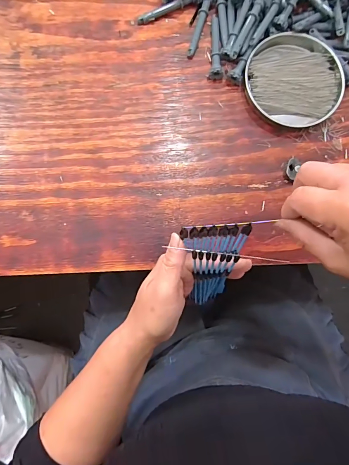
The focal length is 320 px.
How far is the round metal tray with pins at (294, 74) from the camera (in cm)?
43.4
